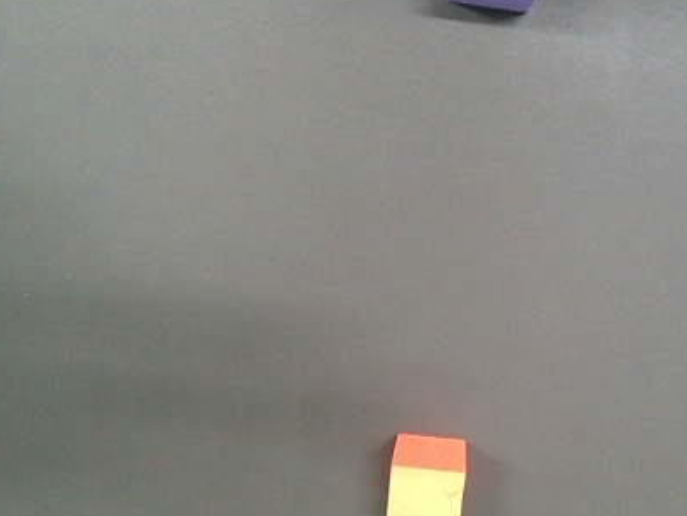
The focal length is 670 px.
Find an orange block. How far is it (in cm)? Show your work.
Pixel: (430, 463)
Endpoints: (391, 482), (463, 490)
Size in the image = √((463 − 391)² + (490 − 482)²) = 72 px
Physical size ≈ 5.8 cm
Depth = focal length × physical size ÷ size in the image = 670 × 5.8 ÷ 72 = 54.0 cm
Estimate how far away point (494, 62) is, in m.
0.505
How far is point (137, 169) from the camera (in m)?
0.536
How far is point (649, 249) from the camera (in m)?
0.536
